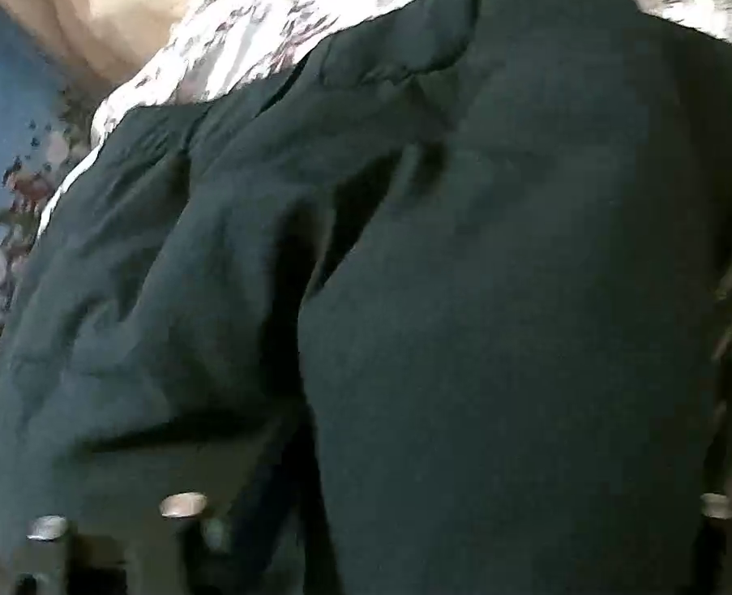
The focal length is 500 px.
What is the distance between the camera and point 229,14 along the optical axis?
625 mm

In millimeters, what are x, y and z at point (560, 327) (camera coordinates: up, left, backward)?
(-4, -28, -69)

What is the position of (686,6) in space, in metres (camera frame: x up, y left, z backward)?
(0.129, -0.136, -0.158)

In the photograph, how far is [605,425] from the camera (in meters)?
0.062

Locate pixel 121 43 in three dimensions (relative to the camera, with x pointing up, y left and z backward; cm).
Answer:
(65.2, 68.0, -108.9)

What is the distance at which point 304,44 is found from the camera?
0.395m

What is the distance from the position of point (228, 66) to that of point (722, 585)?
58.7cm

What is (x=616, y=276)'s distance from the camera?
2.74 inches

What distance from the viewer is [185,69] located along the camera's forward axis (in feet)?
2.028

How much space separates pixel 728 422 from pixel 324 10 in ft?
1.537

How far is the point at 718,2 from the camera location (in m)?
0.139

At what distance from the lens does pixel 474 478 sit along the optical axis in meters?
0.066

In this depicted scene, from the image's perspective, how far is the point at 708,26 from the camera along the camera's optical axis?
142 mm

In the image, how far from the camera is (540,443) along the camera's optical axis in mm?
64
